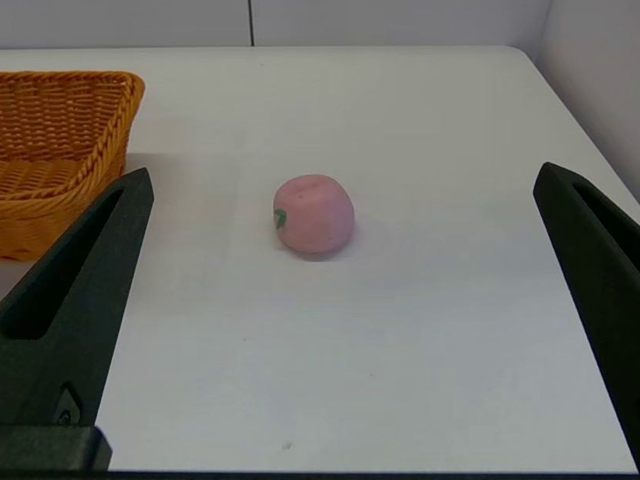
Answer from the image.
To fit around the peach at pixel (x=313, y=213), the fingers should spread 2.4 inches.
